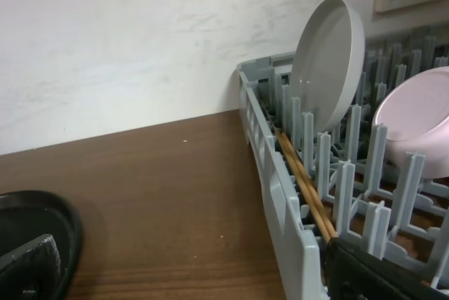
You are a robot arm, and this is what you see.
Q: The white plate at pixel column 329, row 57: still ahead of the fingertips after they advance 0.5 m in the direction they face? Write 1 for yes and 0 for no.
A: 0
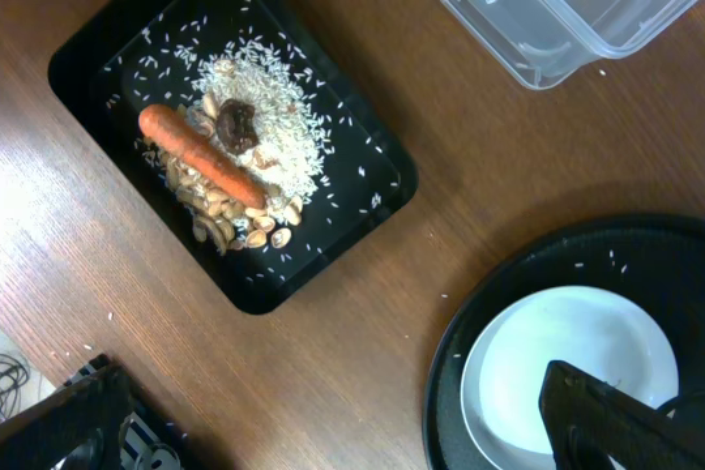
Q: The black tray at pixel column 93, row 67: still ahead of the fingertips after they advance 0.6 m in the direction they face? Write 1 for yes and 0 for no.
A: 0
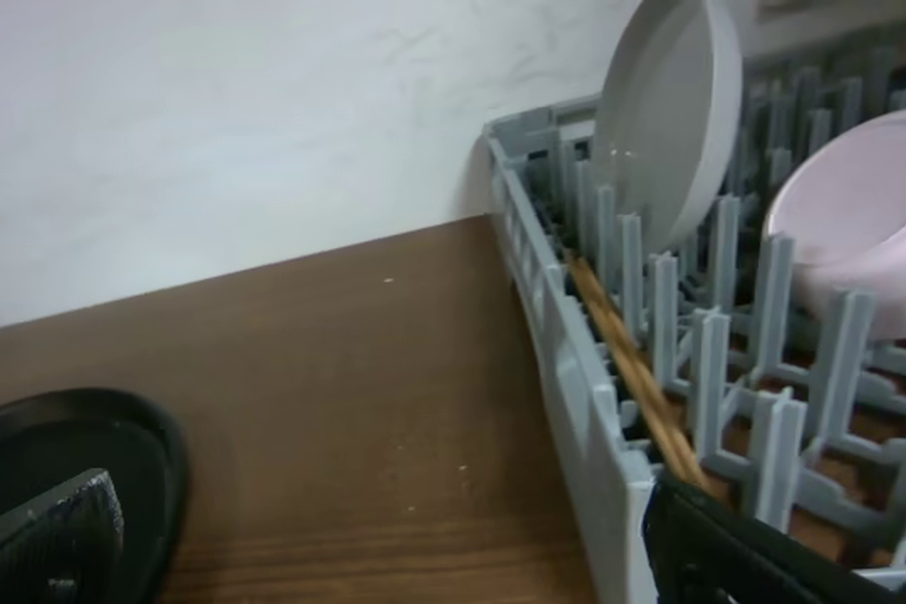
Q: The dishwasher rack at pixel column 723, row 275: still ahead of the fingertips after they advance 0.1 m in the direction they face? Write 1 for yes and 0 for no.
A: 1
